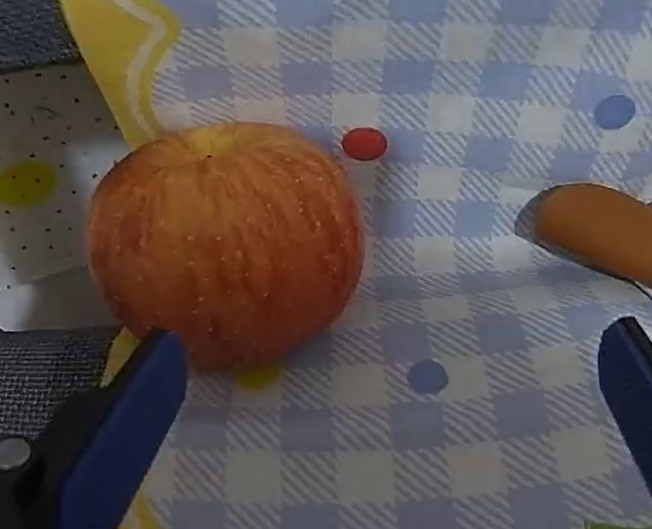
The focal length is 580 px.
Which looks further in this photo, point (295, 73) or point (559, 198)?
point (559, 198)

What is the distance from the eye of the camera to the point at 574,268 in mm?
205

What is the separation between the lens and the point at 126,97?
170 mm

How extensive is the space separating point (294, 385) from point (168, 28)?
110 mm

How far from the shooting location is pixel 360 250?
171 millimetres

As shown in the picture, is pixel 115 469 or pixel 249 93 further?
pixel 249 93

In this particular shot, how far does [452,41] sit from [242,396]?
0.123 m

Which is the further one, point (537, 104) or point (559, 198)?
point (559, 198)

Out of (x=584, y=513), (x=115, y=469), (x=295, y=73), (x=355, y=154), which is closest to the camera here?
(x=115, y=469)

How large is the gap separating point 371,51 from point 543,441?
12.4cm

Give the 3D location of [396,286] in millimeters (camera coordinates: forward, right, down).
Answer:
(209, 25, 8)

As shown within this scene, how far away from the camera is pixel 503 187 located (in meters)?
0.203

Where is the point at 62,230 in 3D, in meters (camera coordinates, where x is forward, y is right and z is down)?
(0.397, -0.193, -0.020)

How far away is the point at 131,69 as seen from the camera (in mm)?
158

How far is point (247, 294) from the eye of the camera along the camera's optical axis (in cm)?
14.6

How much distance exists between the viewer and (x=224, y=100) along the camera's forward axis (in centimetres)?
17.2

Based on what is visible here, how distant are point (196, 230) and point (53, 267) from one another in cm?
33.2

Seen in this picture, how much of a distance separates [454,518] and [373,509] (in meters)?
0.022

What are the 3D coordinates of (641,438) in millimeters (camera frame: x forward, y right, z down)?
(88, 53, 32)

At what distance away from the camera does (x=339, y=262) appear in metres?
0.159

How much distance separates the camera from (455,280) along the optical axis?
20.9 centimetres

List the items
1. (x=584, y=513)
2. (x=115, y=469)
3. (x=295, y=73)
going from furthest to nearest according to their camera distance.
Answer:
(x=295, y=73)
(x=584, y=513)
(x=115, y=469)

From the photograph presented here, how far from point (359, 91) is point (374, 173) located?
0.125ft
